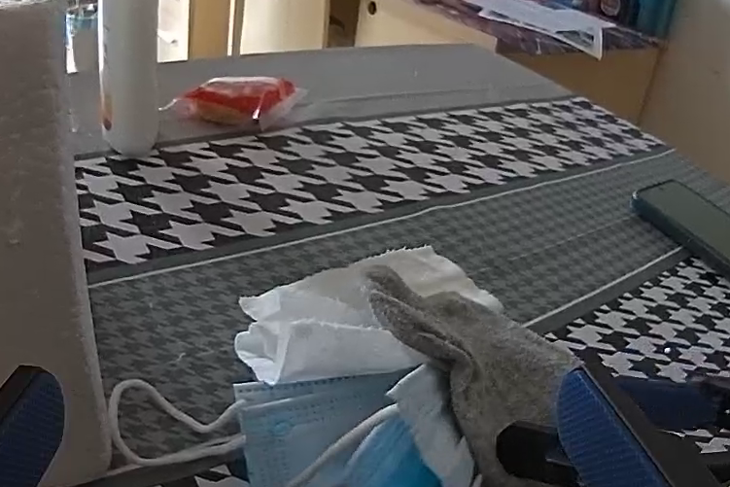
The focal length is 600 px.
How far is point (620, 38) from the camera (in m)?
0.95
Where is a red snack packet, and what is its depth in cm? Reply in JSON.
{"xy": [240, 101], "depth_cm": 43.4}
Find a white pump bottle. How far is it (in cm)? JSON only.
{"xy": [128, 4], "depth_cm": 34.0}
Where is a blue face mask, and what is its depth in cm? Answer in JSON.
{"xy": [352, 451], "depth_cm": 18.4}
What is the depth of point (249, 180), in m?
0.38
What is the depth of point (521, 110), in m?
0.55
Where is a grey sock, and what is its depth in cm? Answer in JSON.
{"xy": [483, 358], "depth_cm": 20.2}
